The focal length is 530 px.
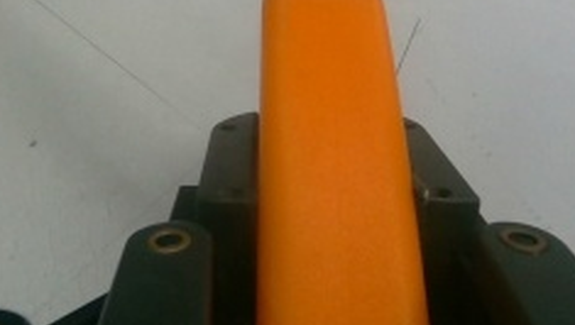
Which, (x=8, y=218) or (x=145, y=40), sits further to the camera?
(x=145, y=40)

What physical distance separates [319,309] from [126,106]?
15.3 centimetres

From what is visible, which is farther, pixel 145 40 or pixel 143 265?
pixel 145 40

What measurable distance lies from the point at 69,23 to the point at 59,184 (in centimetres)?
7.9

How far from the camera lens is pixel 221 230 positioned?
8.1cm

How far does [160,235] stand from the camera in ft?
0.247

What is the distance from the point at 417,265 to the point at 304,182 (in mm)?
20

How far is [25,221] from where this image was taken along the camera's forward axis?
175 mm

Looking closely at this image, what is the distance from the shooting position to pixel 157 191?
188 mm

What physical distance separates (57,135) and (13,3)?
75 mm

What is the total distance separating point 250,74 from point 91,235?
9.1cm

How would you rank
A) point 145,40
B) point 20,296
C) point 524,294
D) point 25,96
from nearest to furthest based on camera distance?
1. point 524,294
2. point 20,296
3. point 25,96
4. point 145,40

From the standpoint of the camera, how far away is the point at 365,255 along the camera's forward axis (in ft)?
0.250

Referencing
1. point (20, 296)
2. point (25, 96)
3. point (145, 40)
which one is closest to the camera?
point (20, 296)

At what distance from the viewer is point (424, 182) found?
8.5 cm

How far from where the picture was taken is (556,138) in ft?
0.742

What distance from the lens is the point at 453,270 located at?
0.082 meters

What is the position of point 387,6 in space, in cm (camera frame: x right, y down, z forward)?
(4.8, -7.6, 25.4)

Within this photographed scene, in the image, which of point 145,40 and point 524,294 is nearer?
point 524,294

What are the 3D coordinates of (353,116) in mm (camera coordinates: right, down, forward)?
(11, -8, 87)

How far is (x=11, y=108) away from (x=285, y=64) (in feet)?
0.485

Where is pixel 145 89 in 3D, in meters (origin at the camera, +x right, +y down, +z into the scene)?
(-0.057, -0.030, 0.209)

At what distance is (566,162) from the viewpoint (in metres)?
0.220
